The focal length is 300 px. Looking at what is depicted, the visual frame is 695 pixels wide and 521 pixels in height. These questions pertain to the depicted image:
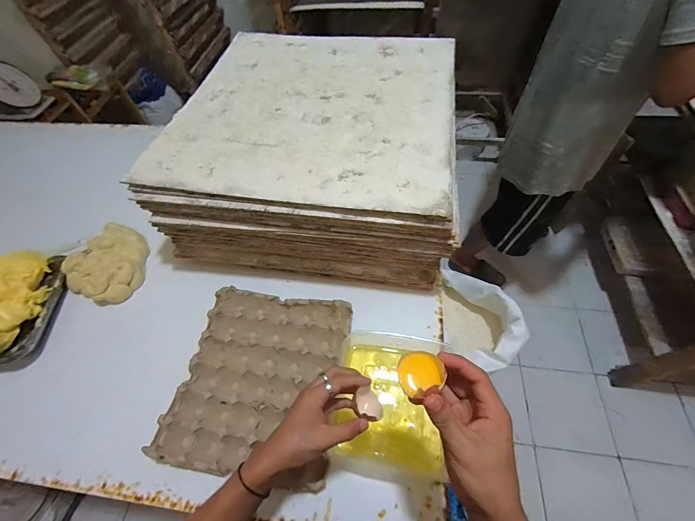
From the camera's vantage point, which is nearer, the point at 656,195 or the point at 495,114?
the point at 656,195

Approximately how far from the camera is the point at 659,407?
1.173 metres

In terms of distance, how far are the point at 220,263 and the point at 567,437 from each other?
1365 millimetres

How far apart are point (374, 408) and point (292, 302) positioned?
0.303 meters

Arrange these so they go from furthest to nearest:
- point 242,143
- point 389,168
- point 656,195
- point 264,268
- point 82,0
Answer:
point 82,0
point 656,195
point 264,268
point 242,143
point 389,168

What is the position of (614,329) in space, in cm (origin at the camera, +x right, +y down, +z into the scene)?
(116.4, 30.1, 131.1)

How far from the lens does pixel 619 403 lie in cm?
124.4

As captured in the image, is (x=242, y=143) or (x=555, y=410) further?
(x=555, y=410)

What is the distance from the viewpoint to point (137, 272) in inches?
27.63

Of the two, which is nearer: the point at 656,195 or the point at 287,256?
the point at 287,256

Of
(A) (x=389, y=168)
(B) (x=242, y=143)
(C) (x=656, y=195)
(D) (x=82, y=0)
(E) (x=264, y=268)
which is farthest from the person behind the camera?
(D) (x=82, y=0)

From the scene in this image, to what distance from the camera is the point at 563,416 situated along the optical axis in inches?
45.86

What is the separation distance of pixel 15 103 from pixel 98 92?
1.343ft

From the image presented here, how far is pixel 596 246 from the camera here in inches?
58.74

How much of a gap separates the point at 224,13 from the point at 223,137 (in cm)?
200.3

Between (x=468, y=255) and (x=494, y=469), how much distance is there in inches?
53.75

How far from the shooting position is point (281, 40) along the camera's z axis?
0.814 meters

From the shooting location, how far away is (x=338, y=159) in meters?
0.545

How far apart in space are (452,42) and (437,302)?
637 millimetres

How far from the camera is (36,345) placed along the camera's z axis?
638mm

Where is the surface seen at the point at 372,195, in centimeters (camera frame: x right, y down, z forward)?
(4.1, -10.7, 49.7)

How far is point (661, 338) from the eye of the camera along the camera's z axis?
1129mm

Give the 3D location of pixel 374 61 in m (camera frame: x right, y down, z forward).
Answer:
(0.065, -0.479, 0.722)
